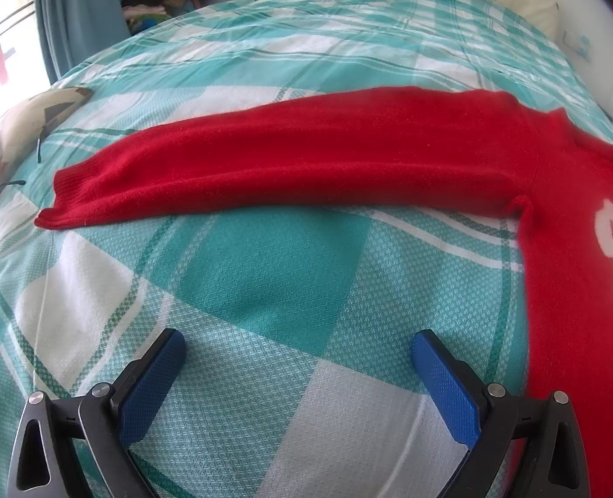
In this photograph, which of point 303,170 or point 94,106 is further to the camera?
point 94,106

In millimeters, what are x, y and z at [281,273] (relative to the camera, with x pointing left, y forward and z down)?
(10, 107, 10)

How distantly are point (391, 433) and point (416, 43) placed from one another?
1.456ft

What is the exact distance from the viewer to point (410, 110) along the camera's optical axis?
6.41 inches

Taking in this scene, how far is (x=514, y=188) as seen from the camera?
0.12 meters

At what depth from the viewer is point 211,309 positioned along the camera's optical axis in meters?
0.10

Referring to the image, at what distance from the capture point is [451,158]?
0.456 ft

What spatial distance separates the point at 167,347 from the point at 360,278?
77 millimetres

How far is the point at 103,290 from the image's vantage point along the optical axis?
0.337 feet

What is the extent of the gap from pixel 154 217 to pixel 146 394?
0.09m

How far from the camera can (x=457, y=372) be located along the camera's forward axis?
2.64 inches

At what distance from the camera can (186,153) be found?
145 mm

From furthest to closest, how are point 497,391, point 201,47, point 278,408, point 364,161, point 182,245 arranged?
point 201,47 → point 364,161 → point 182,245 → point 278,408 → point 497,391

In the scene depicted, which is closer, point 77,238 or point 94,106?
point 77,238

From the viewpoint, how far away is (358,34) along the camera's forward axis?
297 mm

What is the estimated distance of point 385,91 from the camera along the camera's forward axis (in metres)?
0.17

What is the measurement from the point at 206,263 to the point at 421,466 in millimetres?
116

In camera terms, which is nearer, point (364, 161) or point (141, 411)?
point (141, 411)

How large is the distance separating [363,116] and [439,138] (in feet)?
0.17

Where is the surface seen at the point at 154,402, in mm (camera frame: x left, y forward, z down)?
(49, 67, 50)

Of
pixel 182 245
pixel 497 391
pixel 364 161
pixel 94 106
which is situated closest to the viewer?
pixel 497 391

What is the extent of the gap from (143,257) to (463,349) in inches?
5.75

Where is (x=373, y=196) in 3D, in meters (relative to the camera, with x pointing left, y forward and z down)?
(-0.033, 0.128, -0.026)
